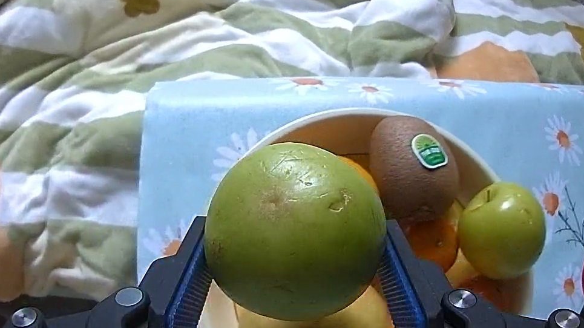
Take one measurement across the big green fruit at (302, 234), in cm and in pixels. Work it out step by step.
Actual size ≈ 4.9 cm
Edges: (208, 208), (379, 257)
Size in the image = √((379 - 208)² + (257 - 208)²) = 178 px
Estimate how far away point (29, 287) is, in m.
0.369
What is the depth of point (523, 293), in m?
0.182
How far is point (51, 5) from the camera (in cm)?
45.0
